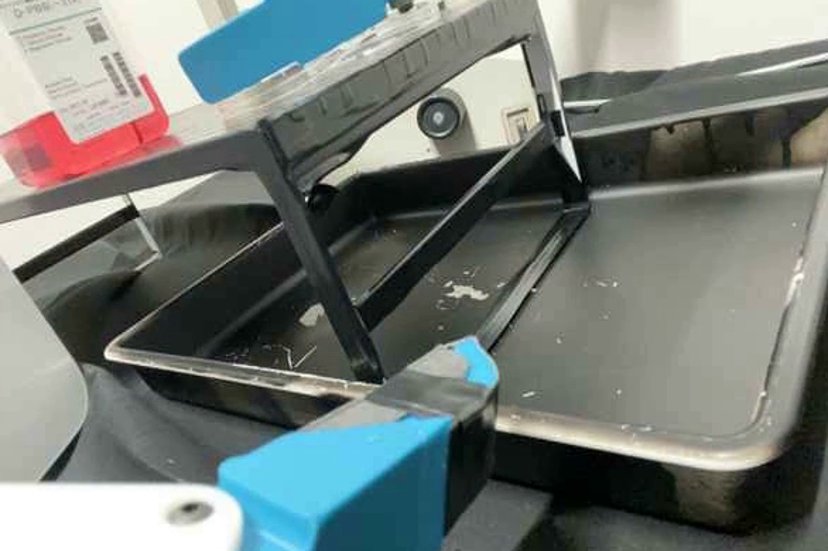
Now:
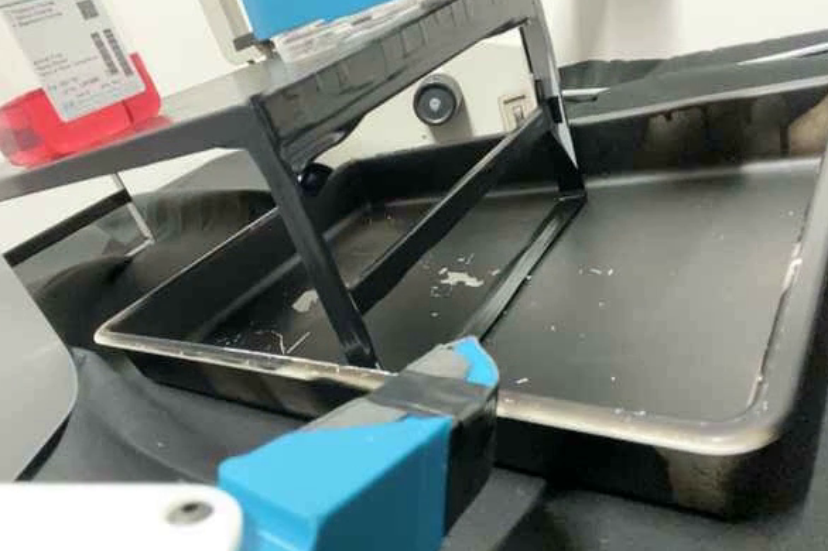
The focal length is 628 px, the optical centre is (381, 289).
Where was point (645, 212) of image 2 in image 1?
[648, 224]
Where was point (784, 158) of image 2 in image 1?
[787, 170]
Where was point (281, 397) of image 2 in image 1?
[290, 413]
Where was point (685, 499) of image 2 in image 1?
[692, 514]
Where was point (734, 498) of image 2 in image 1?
[740, 512]
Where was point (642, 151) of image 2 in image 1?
[644, 163]
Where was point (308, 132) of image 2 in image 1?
[314, 153]
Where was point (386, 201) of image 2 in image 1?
[391, 214]
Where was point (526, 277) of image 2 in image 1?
[531, 290]
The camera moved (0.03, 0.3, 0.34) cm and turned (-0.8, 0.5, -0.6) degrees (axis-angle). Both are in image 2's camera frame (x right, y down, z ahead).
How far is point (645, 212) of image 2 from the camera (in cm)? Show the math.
Same point in image 1: (648, 224)
Lens distortion: small
Corrected for the turn = (648, 224) rotated by (0.8, -0.5, 0.6) degrees = (643, 218)
Parallax in y = 218 - 212 = 6 px, too small to triangulate
Depth by eye ~ 36.9 cm
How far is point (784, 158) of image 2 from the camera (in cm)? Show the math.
Same point in image 1: (787, 170)
Lens distortion: too large to triangulate
Depth by eye ~ 35.6 cm
